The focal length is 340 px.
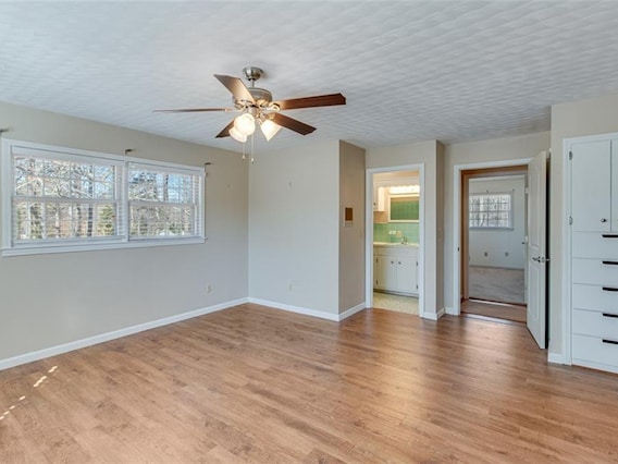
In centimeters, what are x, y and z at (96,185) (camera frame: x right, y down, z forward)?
(-242, -52, 370)

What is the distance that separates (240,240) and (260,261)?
485mm

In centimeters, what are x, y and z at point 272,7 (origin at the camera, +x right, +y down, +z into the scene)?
(-19, -118, 175)

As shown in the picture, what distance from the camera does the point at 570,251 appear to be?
3.27 metres

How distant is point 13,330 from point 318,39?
372cm

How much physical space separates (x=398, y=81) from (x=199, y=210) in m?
3.28

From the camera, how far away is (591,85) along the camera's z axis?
111 inches

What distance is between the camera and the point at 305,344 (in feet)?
12.3

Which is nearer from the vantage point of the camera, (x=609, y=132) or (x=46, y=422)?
(x=46, y=422)

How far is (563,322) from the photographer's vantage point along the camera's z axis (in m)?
3.33

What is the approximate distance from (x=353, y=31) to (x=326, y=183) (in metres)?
2.78

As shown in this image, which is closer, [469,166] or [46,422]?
[46,422]

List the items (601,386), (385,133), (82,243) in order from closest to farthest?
(601,386) → (82,243) → (385,133)

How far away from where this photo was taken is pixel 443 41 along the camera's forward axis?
6.98 ft

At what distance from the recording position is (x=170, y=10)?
1.76 meters

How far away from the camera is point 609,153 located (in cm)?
309

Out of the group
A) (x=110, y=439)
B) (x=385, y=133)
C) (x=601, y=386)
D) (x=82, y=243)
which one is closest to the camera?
(x=110, y=439)

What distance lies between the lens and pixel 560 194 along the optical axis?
10.9 feet

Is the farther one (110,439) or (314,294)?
(314,294)

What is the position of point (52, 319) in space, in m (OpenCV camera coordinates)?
(-2.65, 0.90, 3.35)

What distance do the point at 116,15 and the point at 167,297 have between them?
3.46m

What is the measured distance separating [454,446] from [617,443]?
1011 millimetres

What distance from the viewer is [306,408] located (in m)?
2.45
